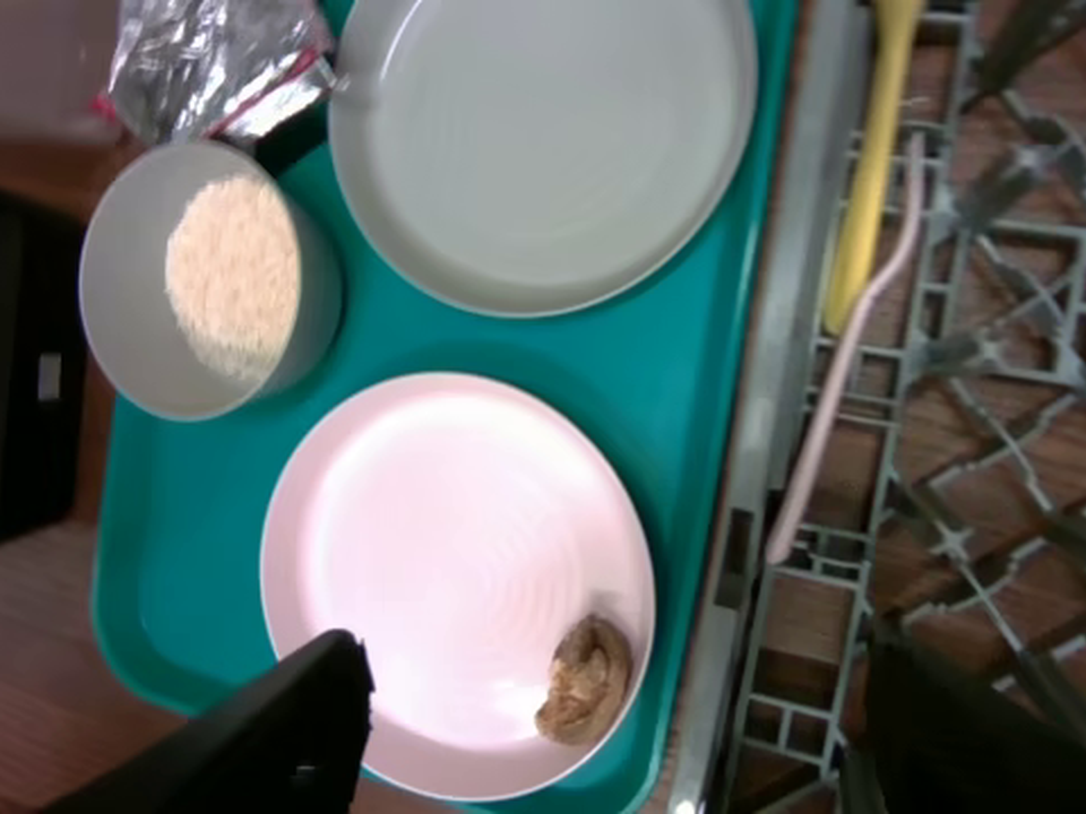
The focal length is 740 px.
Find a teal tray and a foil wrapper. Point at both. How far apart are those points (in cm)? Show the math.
Teal tray: pixel (630, 362), depth ~ 31.3 cm
Foil wrapper: pixel (222, 68), depth ~ 30.8 cm
Difference across the image ~ 21.3 cm
Depth difference = 31.3 - 30.8 = 0.5 cm
Straight-line distance = sqrt(difference across the image**2 + depth difference**2) = sqrt(21.3**2 + 0.5**2) = 21.3 cm
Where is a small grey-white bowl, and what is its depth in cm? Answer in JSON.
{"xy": [148, 360], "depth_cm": 34.3}
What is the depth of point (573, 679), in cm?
30.7
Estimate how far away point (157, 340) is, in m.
0.353
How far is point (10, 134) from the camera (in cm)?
37.4
